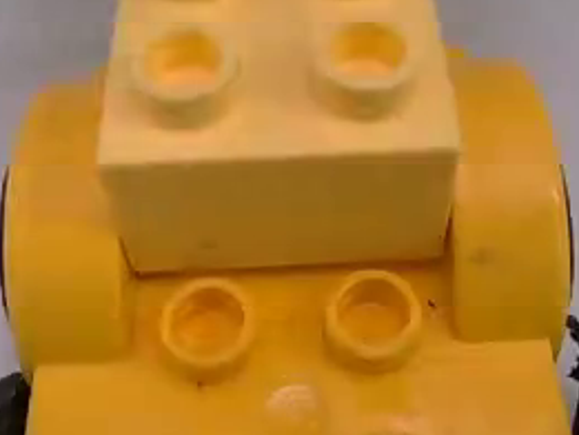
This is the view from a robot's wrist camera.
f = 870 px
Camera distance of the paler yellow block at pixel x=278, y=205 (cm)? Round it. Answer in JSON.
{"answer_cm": 8}

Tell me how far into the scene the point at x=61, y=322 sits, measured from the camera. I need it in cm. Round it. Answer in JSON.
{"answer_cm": 8}

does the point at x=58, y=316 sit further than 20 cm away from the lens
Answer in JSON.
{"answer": false}

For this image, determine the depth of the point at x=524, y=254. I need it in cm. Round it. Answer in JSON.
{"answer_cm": 8}

